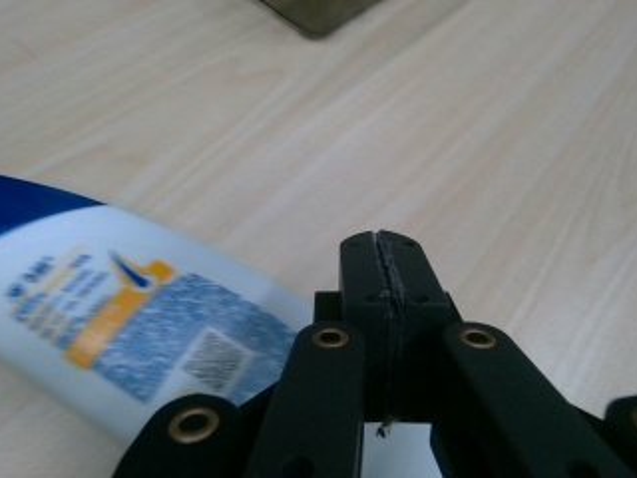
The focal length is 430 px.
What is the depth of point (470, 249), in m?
0.182
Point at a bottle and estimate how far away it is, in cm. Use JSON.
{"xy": [134, 321], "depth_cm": 12.0}
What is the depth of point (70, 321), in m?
0.118
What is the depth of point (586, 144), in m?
0.219
